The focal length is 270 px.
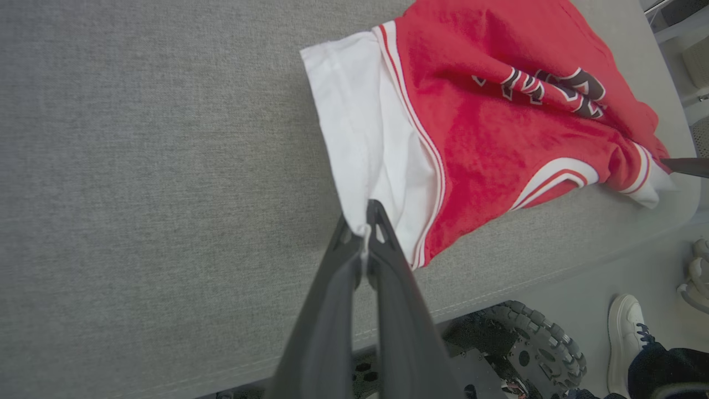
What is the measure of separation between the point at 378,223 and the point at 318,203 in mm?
81

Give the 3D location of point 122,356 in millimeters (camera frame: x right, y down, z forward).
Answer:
(-119, 85, 130)

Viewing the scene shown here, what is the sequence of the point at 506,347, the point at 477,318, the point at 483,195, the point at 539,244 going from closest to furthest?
1. the point at 483,195
2. the point at 539,244
3. the point at 506,347
4. the point at 477,318

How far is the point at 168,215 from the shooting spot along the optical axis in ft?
0.460

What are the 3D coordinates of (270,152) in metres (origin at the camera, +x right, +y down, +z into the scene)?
(-0.050, -0.022, 0.160)

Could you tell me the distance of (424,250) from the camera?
17.7 centimetres

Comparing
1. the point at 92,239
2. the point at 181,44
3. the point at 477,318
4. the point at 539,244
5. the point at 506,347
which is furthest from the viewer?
the point at 477,318

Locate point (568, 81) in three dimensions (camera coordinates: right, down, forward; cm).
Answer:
(17.6, -8.9, 21.7)

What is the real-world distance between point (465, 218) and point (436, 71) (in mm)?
105

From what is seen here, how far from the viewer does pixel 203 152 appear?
14.8 cm

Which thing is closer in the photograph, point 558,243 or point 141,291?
point 141,291

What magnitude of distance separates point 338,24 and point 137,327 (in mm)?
215

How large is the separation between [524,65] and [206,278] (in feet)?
0.886

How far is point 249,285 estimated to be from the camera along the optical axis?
0.152 metres

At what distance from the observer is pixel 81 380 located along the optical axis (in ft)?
0.405

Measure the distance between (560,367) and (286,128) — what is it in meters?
0.618

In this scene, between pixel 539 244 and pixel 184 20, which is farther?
pixel 539 244

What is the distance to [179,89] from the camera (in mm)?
147

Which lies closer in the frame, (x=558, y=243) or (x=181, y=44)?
(x=181, y=44)

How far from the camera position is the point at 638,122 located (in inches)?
9.95

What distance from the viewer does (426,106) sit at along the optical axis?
19.4cm

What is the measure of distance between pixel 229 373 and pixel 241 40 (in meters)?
0.194

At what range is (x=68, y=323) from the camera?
0.123 meters
